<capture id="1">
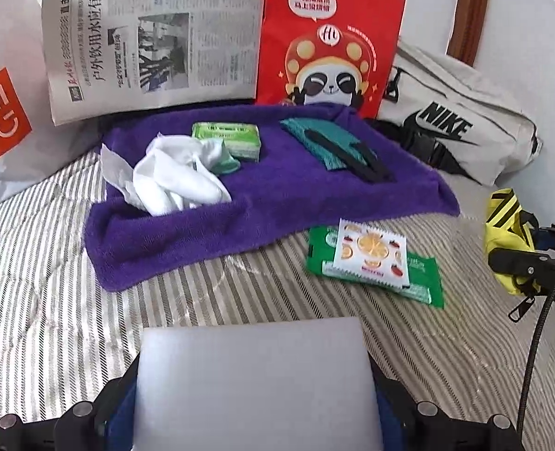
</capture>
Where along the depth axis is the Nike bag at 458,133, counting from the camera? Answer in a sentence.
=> The Nike bag at 458,133 lies at roughly 40.5 centimetres from the camera.
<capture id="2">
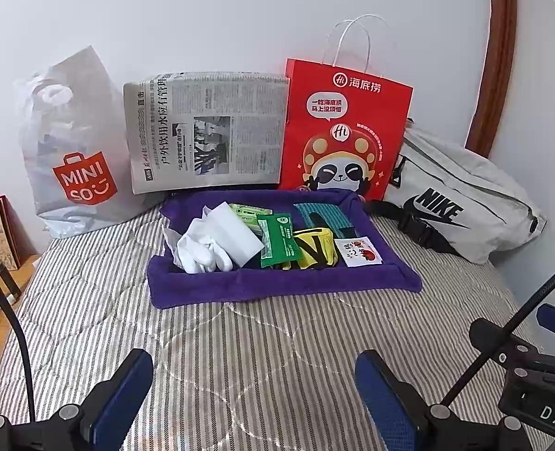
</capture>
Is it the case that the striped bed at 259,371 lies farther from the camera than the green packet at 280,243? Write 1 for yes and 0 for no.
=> 0
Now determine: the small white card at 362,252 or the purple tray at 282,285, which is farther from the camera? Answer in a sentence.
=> In terms of distance to the camera, between the small white card at 362,252 and the purple tray at 282,285 the larger belongs to the small white card.
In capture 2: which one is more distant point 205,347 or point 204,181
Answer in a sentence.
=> Measured from the camera, the farther of point 205,347 and point 204,181 is point 204,181.
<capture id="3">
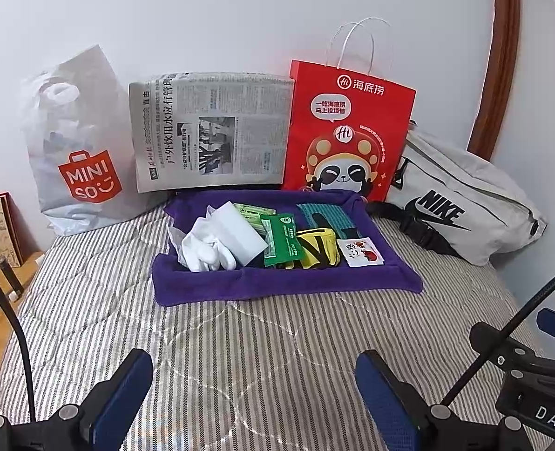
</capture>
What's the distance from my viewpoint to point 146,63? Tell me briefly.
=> The depth of point 146,63 is 42.7 centimetres.
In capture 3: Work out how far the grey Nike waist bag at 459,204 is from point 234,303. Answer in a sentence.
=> Measured point to point, the grey Nike waist bag at 459,204 and point 234,303 are 45.9 centimetres apart.
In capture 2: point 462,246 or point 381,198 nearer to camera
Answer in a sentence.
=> Checking point 462,246 against point 381,198, the one with less depth is point 462,246.
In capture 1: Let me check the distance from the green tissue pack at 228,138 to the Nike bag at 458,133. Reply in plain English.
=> Straight-line distance, the green tissue pack at 228,138 to the Nike bag at 458,133: 38.8 centimetres.
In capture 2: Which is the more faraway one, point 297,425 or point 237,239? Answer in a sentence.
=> Checking point 297,425 against point 237,239, the farther from the camera turns out to be point 237,239.
